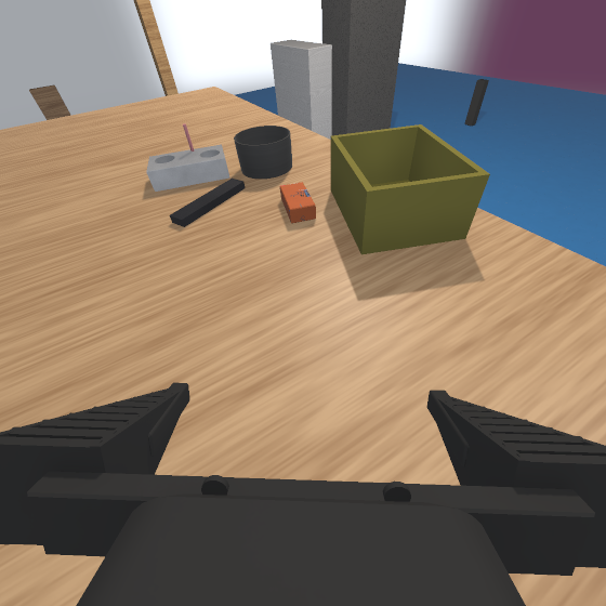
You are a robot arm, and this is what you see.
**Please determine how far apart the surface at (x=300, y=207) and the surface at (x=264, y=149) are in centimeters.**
11.4

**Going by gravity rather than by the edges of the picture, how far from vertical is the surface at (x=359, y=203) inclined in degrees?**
0

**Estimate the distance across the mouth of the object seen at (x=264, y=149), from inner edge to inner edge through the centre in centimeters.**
6.7

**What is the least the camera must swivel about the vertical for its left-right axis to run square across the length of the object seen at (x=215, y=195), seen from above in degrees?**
38

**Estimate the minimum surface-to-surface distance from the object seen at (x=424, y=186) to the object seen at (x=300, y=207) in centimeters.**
2.8

